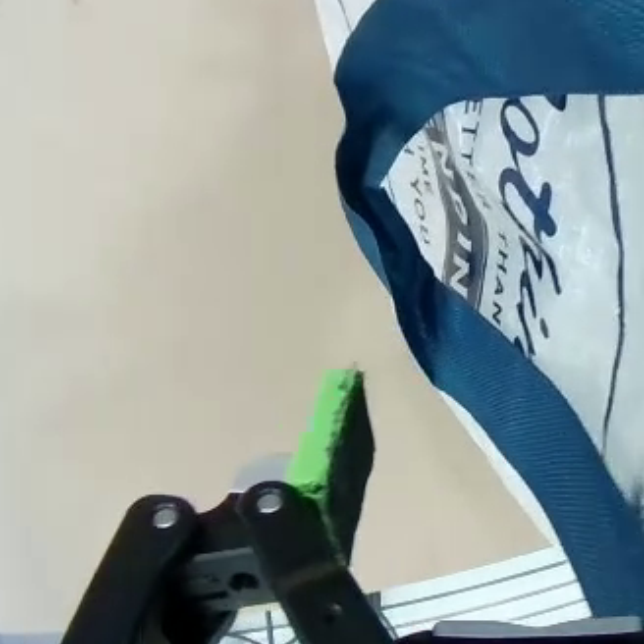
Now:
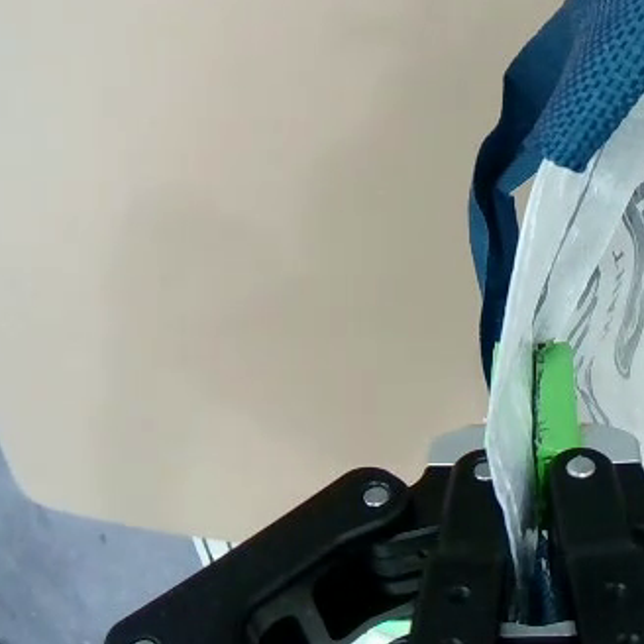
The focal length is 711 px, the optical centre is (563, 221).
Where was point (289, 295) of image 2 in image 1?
[90, 392]
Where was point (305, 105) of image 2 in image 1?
[55, 213]
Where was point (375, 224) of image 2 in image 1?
[142, 310]
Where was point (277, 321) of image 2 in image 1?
[88, 418]
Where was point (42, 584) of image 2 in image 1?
out of view
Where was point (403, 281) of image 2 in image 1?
[180, 357]
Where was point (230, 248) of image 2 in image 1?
[31, 360]
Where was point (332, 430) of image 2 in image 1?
hidden
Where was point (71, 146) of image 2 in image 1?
out of view
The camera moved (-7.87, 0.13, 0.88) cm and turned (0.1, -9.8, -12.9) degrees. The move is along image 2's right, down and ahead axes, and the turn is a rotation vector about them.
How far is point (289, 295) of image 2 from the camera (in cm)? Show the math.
Same point in image 1: (90, 392)
Lens distortion: too large to triangulate
Depth by eye ~ 39.2 cm
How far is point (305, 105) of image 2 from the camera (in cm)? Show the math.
Same point in image 1: (55, 213)
Lens distortion: too large to triangulate
Depth by eye ~ 36.3 cm
